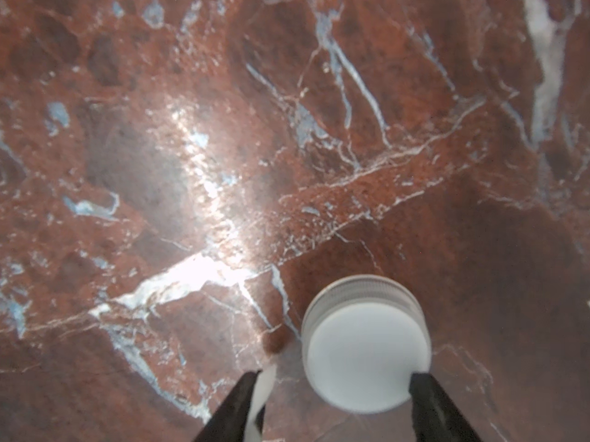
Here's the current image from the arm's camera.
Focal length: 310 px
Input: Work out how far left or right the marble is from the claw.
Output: 35 mm left
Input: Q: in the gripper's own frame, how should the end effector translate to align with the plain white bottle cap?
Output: 8 mm right, 20 mm up
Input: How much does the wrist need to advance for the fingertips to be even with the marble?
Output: 23 mm
